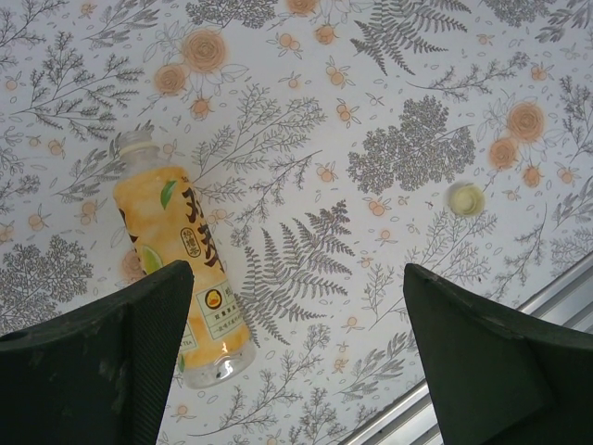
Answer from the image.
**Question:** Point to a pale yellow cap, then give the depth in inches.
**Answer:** (x=465, y=198), 14.1 inches

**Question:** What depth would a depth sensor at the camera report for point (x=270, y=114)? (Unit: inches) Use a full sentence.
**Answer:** Seen from the camera, point (x=270, y=114) lies at a depth of 13.5 inches.

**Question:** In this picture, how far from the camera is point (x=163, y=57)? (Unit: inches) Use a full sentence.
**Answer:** In this image, the depth of point (x=163, y=57) is roughly 13.2 inches.

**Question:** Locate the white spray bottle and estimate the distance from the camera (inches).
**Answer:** I don't see any white spray bottle in this image.

